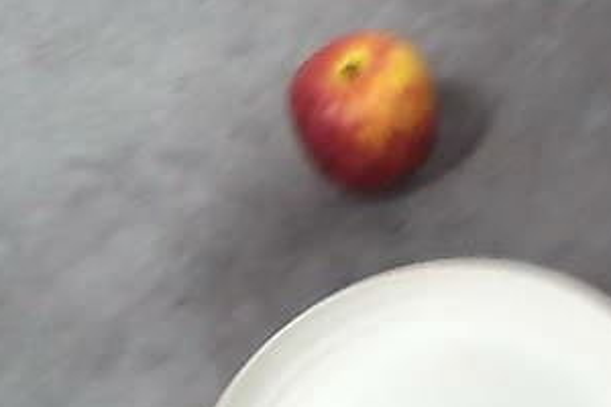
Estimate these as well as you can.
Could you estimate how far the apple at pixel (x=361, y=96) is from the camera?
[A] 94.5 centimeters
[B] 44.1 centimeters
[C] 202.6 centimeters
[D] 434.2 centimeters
B

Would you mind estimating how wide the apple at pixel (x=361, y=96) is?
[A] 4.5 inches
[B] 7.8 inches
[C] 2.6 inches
C

